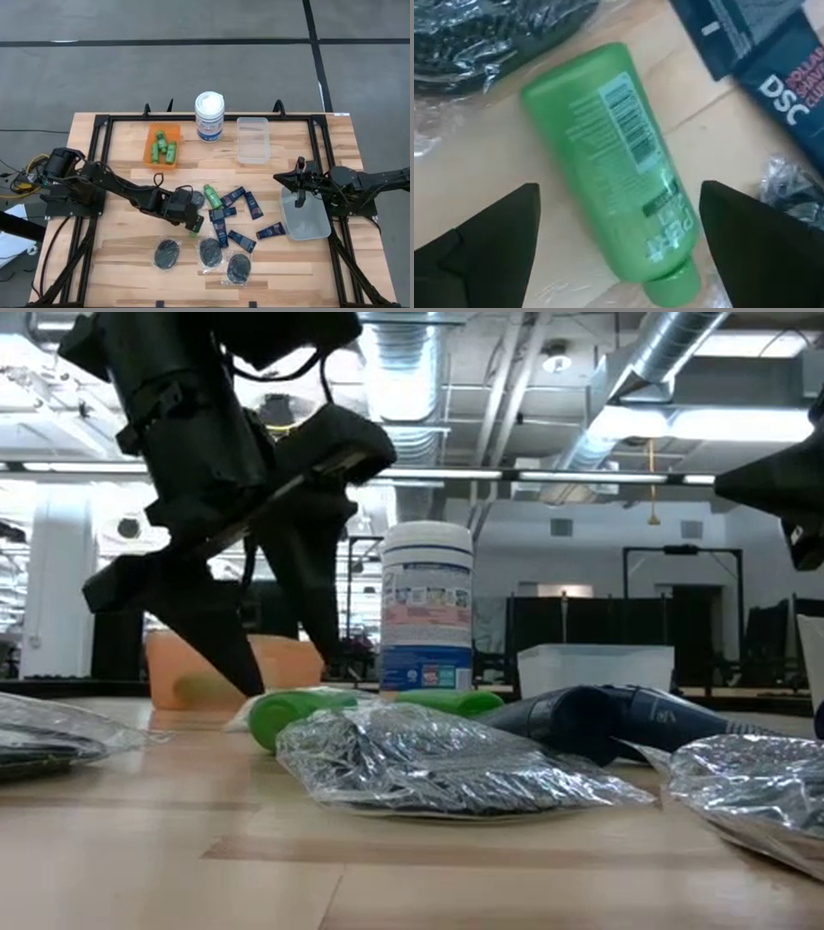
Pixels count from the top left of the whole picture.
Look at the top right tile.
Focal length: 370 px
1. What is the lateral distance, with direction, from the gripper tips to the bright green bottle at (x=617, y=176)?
Roughly 0.2 cm left.
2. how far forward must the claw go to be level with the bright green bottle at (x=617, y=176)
Close to 0.6 cm.
